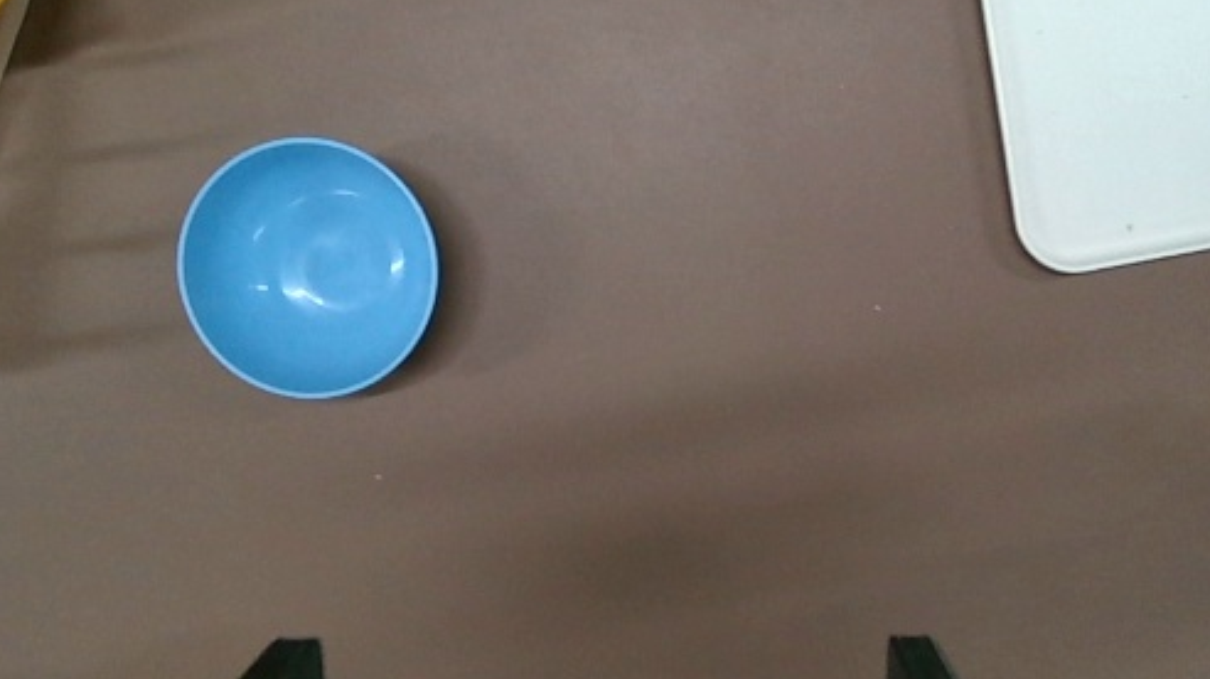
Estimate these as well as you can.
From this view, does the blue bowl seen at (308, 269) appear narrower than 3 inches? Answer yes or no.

no

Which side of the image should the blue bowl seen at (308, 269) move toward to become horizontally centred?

right

